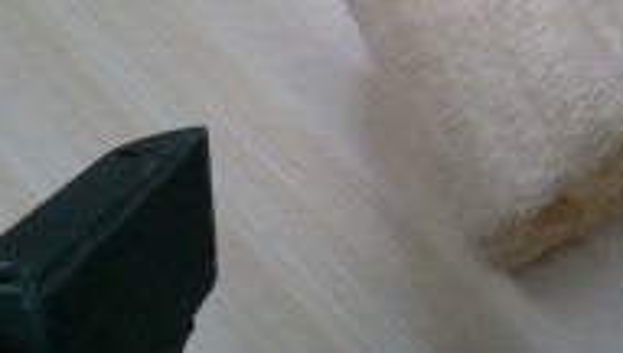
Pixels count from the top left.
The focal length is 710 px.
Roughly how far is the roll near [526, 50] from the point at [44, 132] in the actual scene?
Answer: 12.9 centimeters
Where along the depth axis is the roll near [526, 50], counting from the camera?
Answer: 11.7 centimeters
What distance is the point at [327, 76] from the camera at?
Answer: 18.9 centimeters
